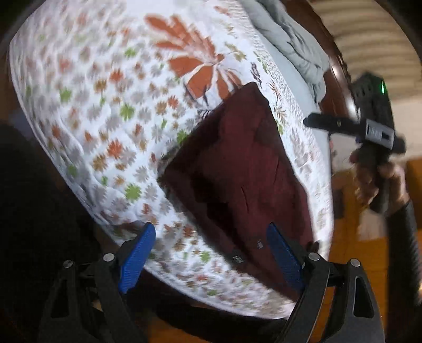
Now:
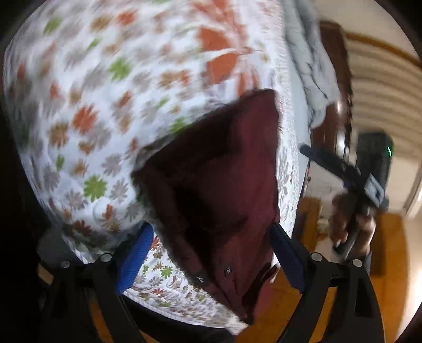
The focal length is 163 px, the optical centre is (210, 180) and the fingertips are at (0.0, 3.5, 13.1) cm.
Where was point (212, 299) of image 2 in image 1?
[261, 284]
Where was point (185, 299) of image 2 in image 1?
[231, 285]
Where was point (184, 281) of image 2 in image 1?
[226, 266]
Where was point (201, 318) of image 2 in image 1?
[254, 307]
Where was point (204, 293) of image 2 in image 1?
[249, 277]
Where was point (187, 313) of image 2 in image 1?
[238, 302]
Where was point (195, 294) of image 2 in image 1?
[241, 279]
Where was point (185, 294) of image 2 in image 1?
[229, 278]
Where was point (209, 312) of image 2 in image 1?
[261, 299]
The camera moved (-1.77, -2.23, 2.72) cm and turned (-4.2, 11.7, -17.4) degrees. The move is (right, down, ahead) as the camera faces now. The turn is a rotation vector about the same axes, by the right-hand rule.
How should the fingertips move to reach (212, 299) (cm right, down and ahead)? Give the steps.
In image 1: (261, 284)
Lens distortion: too large to triangulate
Depth by eye ≈ 19.1 cm
Right of the camera ≈ 0.3 cm
Down from the camera ≈ 17.3 cm
Offset = (right, down, depth) - fingertips = (0.3, 17.3, 19.1) - (0.0, 3.5, 13.1) = (0.3, 13.8, 6.0) cm
Would the fingertips close on that exact spot? no
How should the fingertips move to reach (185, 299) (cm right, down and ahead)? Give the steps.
In image 1: (231, 285)
Lens distortion: too large to triangulate
Depth by eye ≈ 14.2 cm
Right of the camera ≈ -2.7 cm
Down from the camera ≈ 13.0 cm
Offset = (right, down, depth) - fingertips = (-2.7, 13.0, 14.2) - (0.0, 3.5, 13.1) = (-2.7, 9.5, 1.1) cm
Would the fingertips close on that exact spot? no
